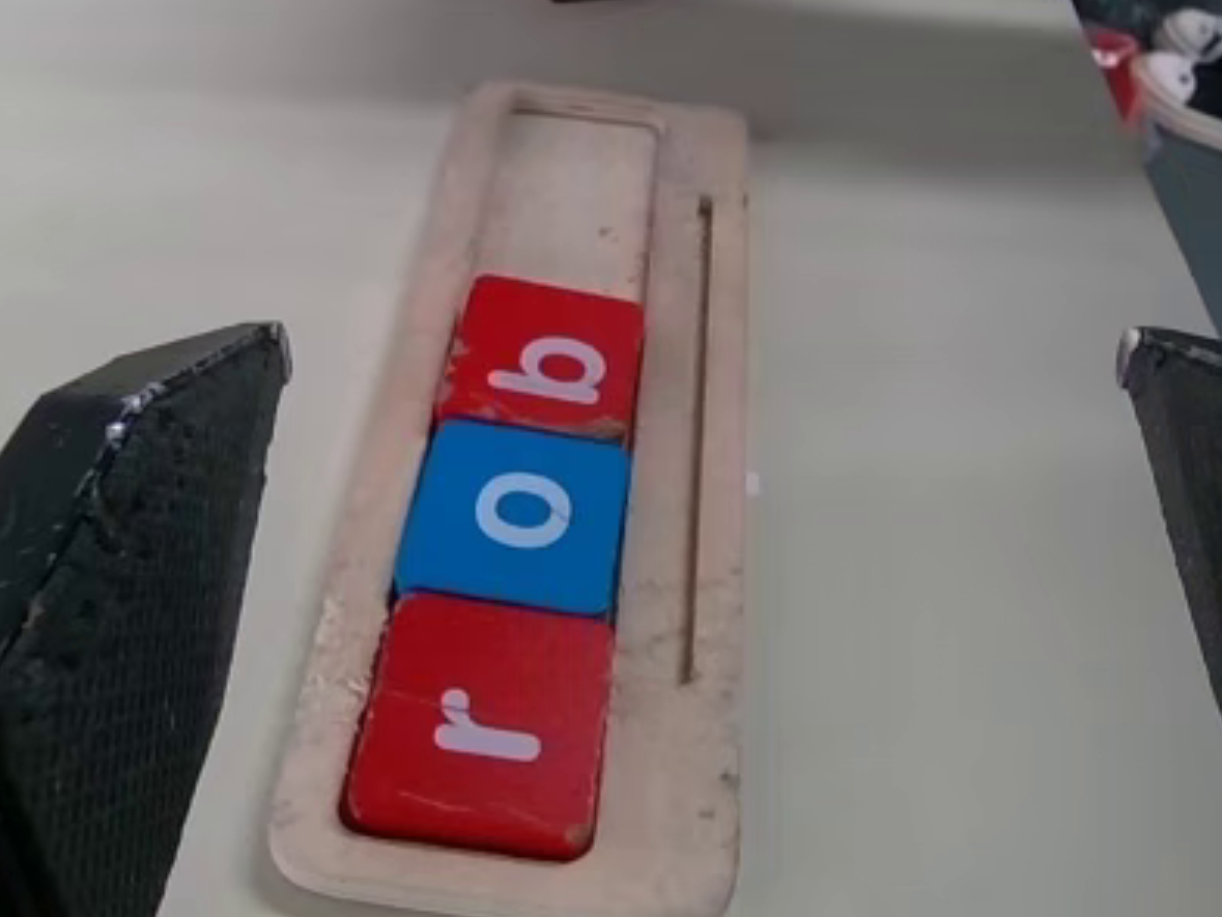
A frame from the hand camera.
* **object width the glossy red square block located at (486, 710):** 3 cm
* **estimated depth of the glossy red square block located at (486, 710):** 16 cm
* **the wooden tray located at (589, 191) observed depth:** 25 cm
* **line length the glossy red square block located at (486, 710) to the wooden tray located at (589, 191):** 11 cm
